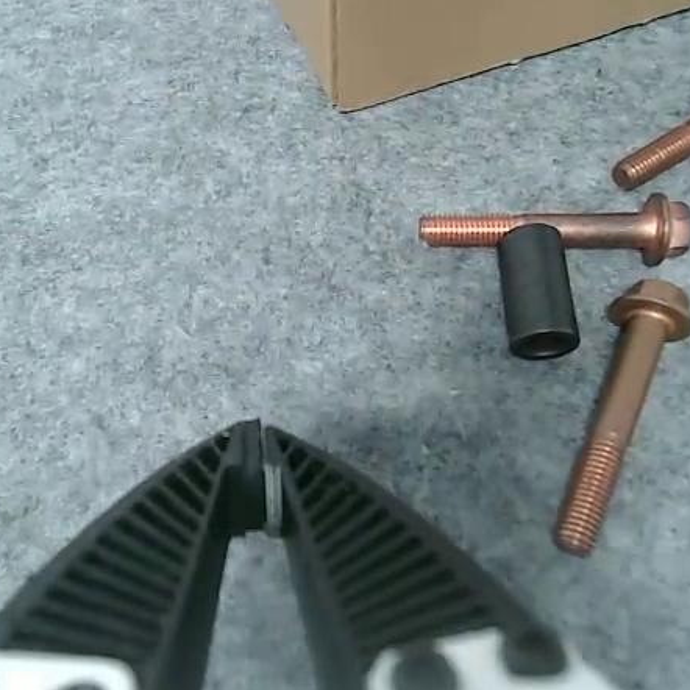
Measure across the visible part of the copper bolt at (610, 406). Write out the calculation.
Actual span ≈ 6.5 cm
Opposite edges: (554, 531), (667, 282)
Span in the image = √((667 - 554)² + (531 - 282)²) = 273 px
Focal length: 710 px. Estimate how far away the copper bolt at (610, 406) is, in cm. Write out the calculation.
Depth = focal length × actual span / span in the image = 710 × 6.5 / 273 = 16.9 cm
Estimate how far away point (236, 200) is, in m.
0.197
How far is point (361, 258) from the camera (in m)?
0.187
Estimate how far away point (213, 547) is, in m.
0.102
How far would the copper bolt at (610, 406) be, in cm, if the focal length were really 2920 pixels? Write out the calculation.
Depth = focal length × actual span / span in the image = 2920 × 6.5 / 273 = 69.5 cm
